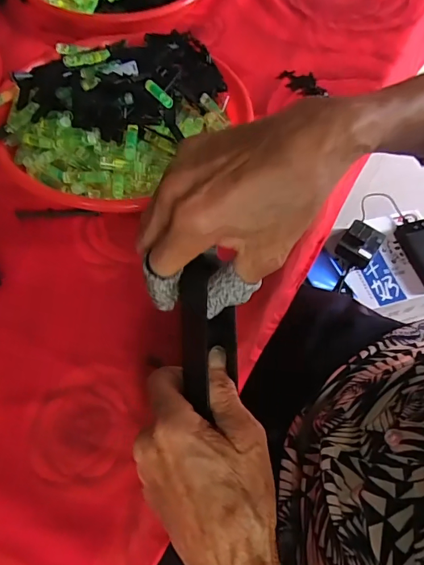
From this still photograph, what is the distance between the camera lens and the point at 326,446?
1.016 feet

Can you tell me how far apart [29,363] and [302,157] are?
0.264 meters

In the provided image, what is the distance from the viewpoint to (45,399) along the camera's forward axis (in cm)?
33.4

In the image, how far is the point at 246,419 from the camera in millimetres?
241

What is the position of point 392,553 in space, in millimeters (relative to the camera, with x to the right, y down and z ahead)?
(108, 163, 248)

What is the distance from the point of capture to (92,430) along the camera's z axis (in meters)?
0.321

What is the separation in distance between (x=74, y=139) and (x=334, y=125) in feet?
0.866

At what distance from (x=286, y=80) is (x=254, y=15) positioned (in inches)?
4.98

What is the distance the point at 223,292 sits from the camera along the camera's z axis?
250 mm

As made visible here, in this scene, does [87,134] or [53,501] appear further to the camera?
[87,134]

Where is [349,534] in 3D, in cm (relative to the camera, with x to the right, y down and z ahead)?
(9.2, 16.9, 27.9)

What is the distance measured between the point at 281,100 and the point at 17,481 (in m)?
0.458

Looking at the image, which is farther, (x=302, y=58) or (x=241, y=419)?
(x=302, y=58)

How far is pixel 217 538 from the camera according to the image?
0.700 feet

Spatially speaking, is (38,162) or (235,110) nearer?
(38,162)

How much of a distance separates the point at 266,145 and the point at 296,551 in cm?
30.5

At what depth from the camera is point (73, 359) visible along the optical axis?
35.1cm

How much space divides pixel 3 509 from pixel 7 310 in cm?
15.6

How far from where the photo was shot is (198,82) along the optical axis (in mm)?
466

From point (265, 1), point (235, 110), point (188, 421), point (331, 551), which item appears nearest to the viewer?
point (188, 421)

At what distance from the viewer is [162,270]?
24.3 centimetres

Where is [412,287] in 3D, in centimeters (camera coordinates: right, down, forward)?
(39.0, 1.1, 83.7)

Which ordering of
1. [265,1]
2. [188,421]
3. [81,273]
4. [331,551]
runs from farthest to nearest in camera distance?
1. [265,1]
2. [81,273]
3. [331,551]
4. [188,421]
